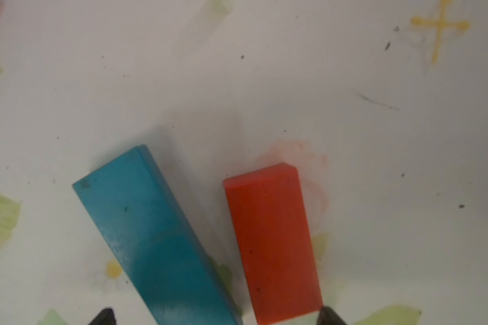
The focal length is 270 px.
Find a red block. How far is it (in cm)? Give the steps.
Pixel: (263, 193)
Edges: (258, 170), (293, 317)
Size in the image = sqrt((293 - 258)^2 + (317 - 170)^2) = 151 px
Physical size ≈ 6.2 cm
Distance = focal length * physical size / size in the image = 270 * 6.2 / 151 = 11.1 cm
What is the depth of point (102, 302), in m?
0.12
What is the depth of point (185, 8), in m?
0.11
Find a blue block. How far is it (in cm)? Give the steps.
Pixel: (126, 197)
Edges: (130, 279), (197, 240)
Size in the image = sqrt((197 - 130)^2 + (279 - 240)^2) = 78 px
Physical size ≈ 3.0 cm
Distance = focal length * physical size / size in the image = 270 * 3.0 / 78 = 10.4 cm
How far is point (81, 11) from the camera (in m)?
0.10
